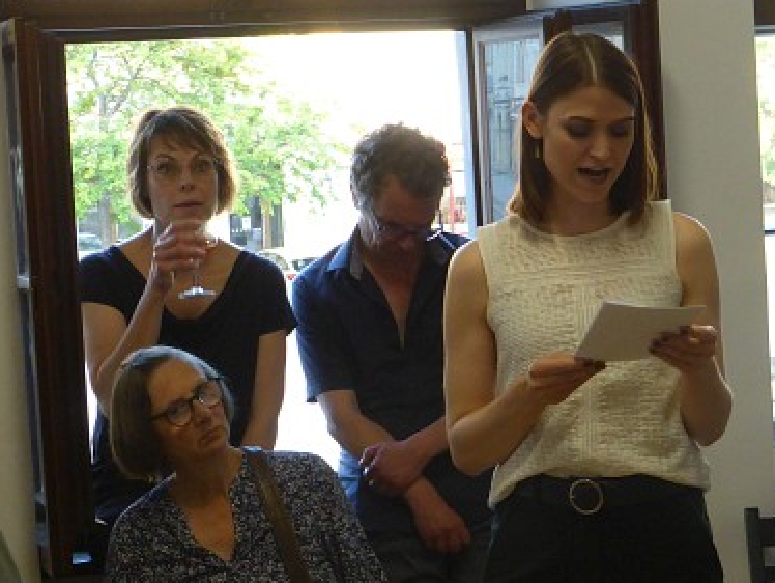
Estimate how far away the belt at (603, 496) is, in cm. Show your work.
Edge pixels: (507, 497), (703, 496)
Real size ~ 28.0 cm
Apparent size = sqrt((703 - 507)**2 + (497 - 496)**2) = 196 px
Focal length ~ 2900 px
Depth = focal length * real size / apparent size = 2900 * 28.0 / 196 = 414.3 cm
